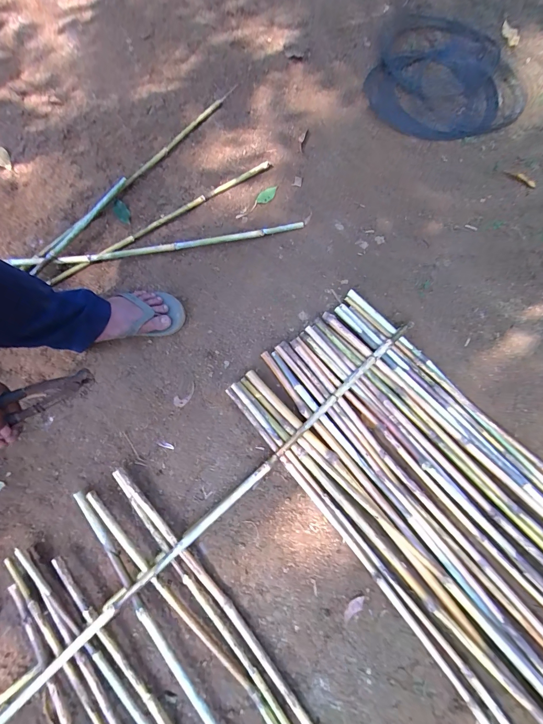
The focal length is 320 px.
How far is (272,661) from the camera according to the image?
0.585 metres

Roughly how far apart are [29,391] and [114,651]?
511 mm

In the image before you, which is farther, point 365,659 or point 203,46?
point 203,46

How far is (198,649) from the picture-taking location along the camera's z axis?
1.972 feet

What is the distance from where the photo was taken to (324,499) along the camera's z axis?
654 mm

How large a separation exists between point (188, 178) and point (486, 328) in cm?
85.8

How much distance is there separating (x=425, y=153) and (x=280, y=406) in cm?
77.7

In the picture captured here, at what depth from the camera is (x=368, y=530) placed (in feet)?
2.053

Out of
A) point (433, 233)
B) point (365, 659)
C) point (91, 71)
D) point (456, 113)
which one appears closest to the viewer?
point (365, 659)

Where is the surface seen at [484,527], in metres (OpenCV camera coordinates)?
(0.419, 0.326, 0.636)

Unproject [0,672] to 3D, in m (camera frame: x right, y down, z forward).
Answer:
(-0.495, 0.568, 0.589)

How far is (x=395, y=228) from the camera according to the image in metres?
0.812

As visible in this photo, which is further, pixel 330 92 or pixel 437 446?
pixel 330 92

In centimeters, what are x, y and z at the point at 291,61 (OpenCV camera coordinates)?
(6.3, -93.4, 100.3)

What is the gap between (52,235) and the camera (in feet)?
2.733

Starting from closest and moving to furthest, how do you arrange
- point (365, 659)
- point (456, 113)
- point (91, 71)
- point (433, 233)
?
point (365, 659)
point (433, 233)
point (456, 113)
point (91, 71)

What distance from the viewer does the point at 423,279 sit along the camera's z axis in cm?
78.5

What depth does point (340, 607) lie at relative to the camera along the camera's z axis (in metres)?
0.620

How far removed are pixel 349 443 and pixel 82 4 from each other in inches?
69.20

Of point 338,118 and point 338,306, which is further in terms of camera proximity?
point 338,118

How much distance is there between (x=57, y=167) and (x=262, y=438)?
0.919 meters

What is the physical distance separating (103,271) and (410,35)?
3.941 feet

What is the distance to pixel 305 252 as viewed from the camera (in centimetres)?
81.5
